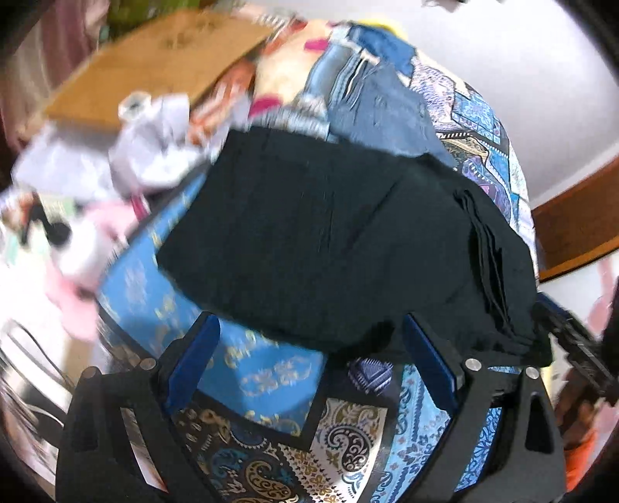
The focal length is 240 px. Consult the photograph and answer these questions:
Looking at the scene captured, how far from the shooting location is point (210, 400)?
111 millimetres

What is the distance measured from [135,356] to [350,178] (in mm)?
232

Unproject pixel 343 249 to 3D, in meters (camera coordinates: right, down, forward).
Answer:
(0.023, 0.000, 0.170)

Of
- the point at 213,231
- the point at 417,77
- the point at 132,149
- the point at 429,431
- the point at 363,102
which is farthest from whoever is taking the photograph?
the point at 417,77

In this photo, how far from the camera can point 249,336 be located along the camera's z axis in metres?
0.15

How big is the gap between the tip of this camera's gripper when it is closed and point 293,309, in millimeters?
17

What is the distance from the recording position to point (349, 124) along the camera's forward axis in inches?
12.61

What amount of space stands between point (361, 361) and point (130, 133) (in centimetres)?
31.1

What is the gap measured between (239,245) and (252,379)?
0.09m

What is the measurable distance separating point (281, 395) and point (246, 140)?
0.22 metres

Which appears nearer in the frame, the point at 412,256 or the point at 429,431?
the point at 429,431

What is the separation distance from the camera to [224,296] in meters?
0.15

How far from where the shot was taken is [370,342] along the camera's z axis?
0.13m

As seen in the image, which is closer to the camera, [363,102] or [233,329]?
[233,329]

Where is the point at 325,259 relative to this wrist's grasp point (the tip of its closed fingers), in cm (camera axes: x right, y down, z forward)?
(1.0, -2.8, 3.4)

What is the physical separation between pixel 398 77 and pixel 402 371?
1.947ft

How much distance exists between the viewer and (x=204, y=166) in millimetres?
214

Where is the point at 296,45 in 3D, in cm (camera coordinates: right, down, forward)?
(-3.5, -48.5, 41.0)

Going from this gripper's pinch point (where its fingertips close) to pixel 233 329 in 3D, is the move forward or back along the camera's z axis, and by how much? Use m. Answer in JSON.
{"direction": "forward", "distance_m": 0.022}

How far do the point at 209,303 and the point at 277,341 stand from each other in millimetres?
52

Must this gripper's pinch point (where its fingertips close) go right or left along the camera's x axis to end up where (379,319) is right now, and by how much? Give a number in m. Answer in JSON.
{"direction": "right", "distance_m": 0.044}

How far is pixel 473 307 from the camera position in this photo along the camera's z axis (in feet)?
0.47

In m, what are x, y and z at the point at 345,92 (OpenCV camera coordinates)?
(0.066, -0.296, 0.376)

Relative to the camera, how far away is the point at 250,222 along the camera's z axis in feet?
0.57

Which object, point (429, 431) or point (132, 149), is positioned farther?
point (132, 149)

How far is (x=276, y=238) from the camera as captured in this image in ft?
0.56

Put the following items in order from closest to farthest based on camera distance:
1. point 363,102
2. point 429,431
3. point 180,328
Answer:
point 429,431
point 180,328
point 363,102
